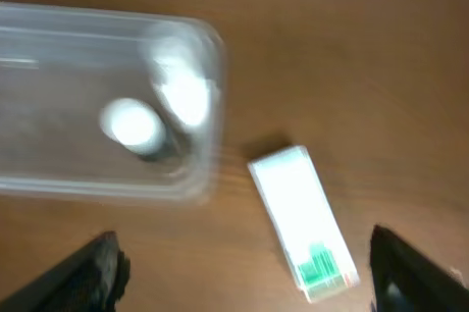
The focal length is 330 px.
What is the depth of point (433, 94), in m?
0.35
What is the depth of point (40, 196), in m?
0.32
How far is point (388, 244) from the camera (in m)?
0.08
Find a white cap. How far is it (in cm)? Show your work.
Location: (131, 122)
Edges: (122, 144), (147, 104)
Size in pixels = sqrt((147 - 122)^2 + (144 - 104)^2) = 47 px
Actual size: about 3.3 cm
Depth = focal length * actual size / size in pixels = 330 * 3.3 / 47 = 23.2 cm
